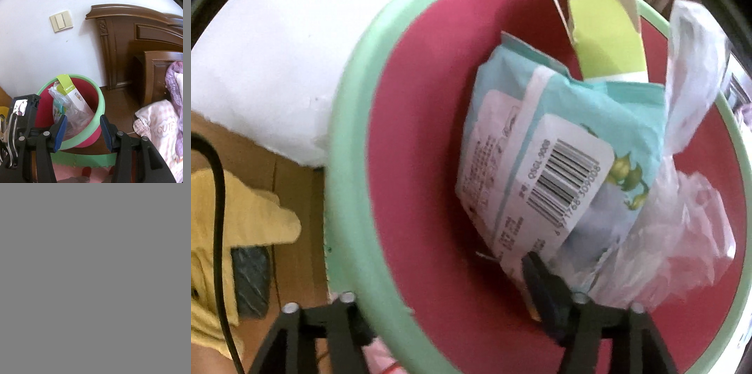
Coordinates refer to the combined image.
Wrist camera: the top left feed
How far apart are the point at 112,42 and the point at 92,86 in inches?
9.02

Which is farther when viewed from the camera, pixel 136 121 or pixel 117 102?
pixel 117 102

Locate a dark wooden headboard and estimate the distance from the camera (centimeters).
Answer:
(147, 35), 28.5 centimeters

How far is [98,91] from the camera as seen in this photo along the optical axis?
23.1 centimetres

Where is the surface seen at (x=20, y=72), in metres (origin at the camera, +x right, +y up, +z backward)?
(-0.465, 0.135, -0.424)

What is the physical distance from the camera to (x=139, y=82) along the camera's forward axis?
16.28 inches

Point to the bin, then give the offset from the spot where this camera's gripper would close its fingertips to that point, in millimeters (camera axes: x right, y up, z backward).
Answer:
(101,104), offset (32, 10, -74)

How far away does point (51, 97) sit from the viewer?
0.33 meters

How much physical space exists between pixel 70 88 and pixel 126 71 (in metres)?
0.34

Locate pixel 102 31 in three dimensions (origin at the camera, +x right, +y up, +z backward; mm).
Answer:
(48, 235, -285)

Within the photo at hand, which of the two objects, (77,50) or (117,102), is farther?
(117,102)

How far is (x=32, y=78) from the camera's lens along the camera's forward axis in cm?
48.0

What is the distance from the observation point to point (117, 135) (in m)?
0.08

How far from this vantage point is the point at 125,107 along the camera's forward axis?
1.520ft

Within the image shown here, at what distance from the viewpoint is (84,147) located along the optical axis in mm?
359

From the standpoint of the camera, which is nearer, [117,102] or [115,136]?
[115,136]

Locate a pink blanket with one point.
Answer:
[168,126]

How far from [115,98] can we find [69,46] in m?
0.39

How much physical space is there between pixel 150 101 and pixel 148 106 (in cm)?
4.5

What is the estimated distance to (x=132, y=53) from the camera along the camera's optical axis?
379mm
